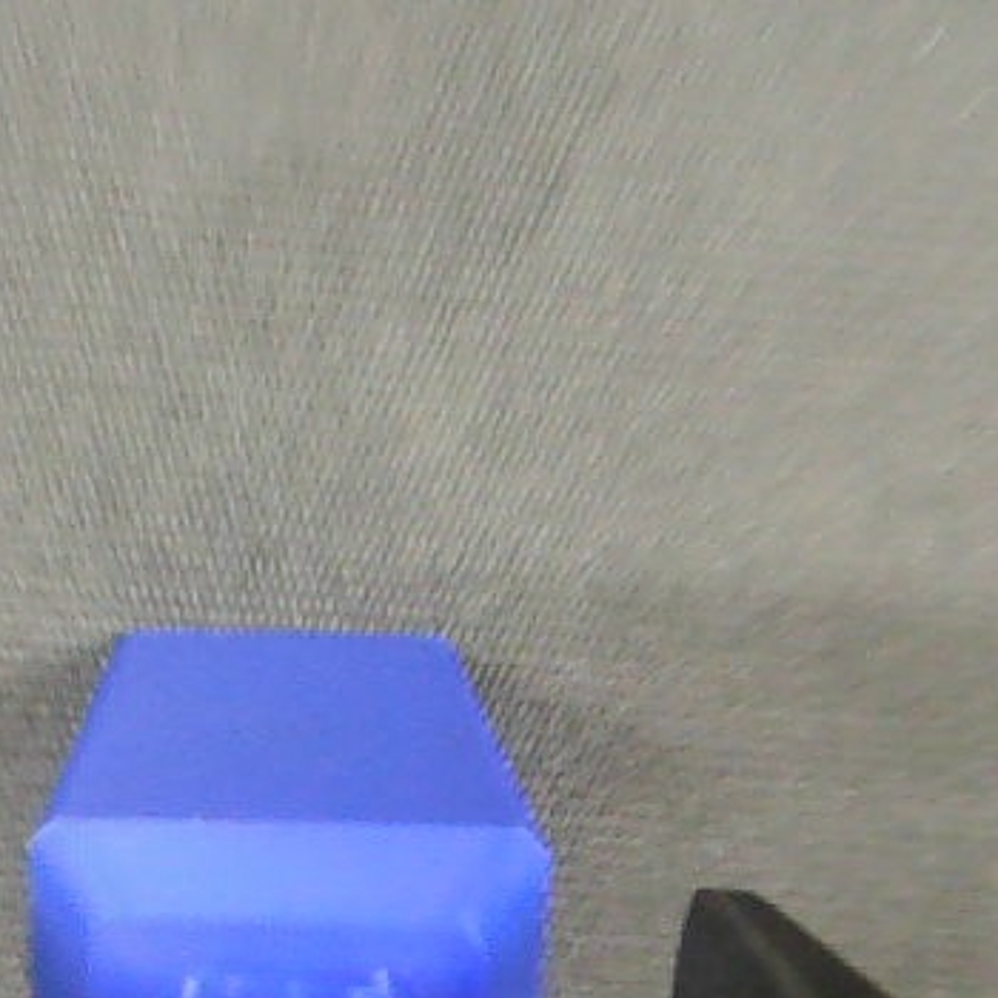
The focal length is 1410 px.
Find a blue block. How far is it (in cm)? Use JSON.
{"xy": [292, 862], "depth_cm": 12.2}
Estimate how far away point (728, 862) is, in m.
0.209
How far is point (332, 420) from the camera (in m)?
0.191
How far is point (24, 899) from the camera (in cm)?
19.9
